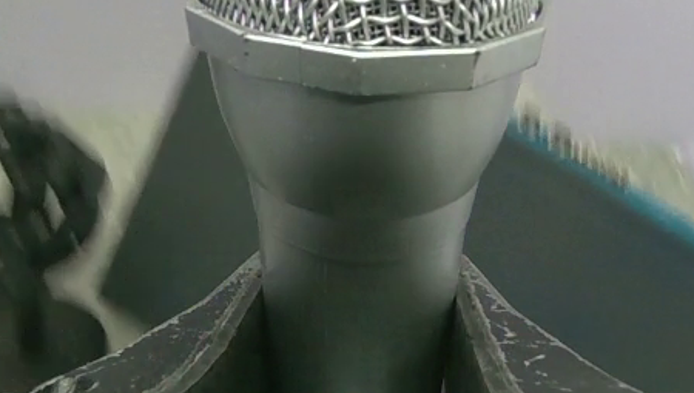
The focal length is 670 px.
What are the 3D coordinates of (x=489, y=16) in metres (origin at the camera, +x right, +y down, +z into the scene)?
(0.018, -0.023, 0.082)

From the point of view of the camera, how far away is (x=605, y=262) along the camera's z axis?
416 millimetres

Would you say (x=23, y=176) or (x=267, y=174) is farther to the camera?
(x=23, y=176)

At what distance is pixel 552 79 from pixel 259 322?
800 millimetres

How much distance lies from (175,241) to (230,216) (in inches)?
2.07

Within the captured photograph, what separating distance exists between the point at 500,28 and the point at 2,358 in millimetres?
523

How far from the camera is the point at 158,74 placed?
704mm

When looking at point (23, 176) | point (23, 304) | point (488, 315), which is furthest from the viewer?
point (23, 304)

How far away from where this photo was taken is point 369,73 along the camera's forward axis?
0.254 feet

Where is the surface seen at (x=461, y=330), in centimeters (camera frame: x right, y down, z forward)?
(1.8, 2.0, 10.1)

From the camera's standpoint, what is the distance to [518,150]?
412 millimetres

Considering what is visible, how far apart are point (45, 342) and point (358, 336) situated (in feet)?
1.575

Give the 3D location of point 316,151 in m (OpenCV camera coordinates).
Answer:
(-0.004, -0.006, 0.086)

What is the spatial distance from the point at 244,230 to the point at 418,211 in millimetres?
405

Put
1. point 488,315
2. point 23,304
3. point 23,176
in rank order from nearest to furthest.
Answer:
point 488,315, point 23,176, point 23,304

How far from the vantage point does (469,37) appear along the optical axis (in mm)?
81

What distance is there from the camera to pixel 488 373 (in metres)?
0.081

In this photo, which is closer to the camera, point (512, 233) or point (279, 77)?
point (279, 77)

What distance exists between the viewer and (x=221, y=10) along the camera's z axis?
0.085m

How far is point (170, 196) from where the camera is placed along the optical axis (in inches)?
19.65

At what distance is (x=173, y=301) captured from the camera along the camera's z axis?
52.8 centimetres

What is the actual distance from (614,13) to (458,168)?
77.9 centimetres
